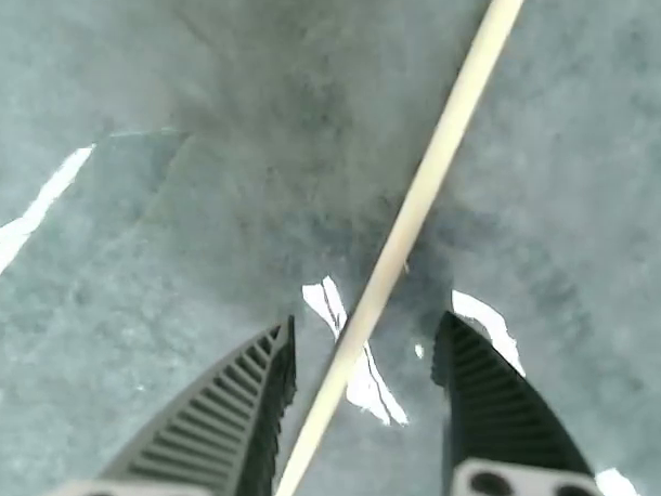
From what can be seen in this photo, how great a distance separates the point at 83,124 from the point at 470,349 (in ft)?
0.329

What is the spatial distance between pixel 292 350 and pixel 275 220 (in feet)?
0.109

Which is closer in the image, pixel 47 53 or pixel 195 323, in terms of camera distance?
pixel 47 53

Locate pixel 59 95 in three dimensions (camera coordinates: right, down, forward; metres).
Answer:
(-0.060, -0.034, 0.109)

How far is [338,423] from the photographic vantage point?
0.448 ft

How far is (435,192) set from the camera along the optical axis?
0.114 metres

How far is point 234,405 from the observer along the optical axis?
9.4 cm

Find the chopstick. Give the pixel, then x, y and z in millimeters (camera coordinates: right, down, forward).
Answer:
(422,194), at (21, -13, 114)

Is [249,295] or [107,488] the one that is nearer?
[107,488]

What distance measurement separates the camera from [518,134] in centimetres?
11.0

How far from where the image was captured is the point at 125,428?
0.138m

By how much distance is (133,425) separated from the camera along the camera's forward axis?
0.138 m

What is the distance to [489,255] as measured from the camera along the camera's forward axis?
11.9 cm

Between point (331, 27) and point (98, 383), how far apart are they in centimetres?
10.9

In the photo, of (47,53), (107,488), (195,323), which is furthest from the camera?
(195,323)

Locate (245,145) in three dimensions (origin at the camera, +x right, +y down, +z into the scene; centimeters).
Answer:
(-1.9, -2.3, 11.2)

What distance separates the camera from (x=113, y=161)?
0.374ft

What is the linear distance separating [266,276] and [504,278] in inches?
2.33
